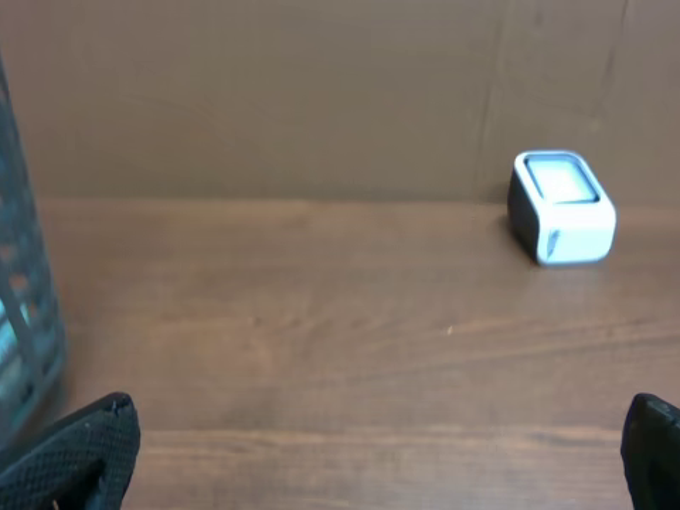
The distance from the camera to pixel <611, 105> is 566 mm.
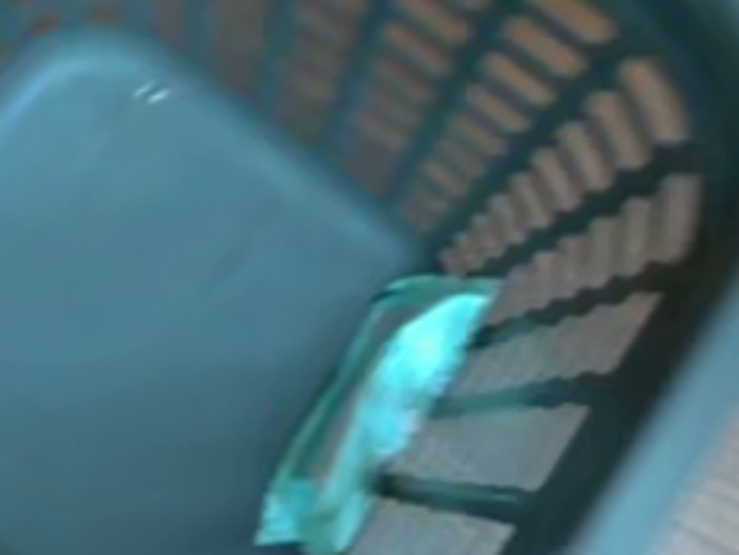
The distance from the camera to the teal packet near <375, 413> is 404 mm.
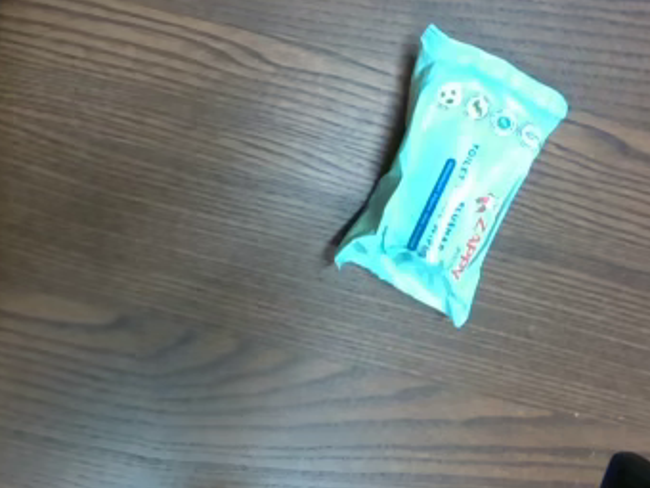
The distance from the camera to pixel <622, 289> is 365 mm.
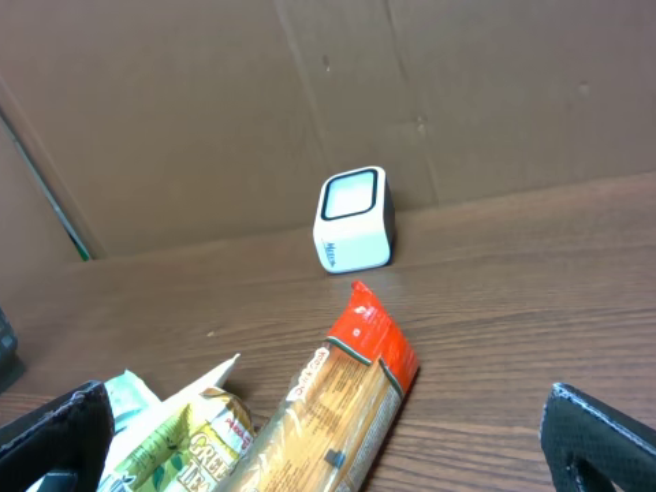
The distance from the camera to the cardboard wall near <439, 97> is 566 mm.
